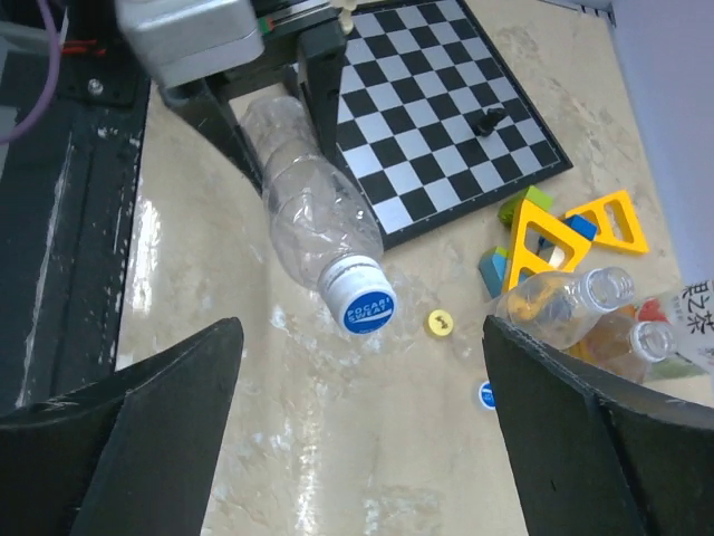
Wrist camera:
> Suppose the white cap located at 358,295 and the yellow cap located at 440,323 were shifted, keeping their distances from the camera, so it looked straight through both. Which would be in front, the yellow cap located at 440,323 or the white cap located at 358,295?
the white cap
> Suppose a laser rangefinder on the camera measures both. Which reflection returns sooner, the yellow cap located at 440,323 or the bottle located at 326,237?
the bottle
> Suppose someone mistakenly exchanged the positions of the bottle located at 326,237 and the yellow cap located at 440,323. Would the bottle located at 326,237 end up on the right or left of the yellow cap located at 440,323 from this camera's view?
right
